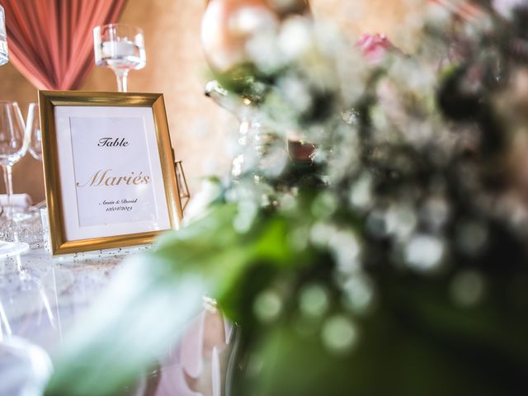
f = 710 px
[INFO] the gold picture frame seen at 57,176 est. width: 19.1 cm.
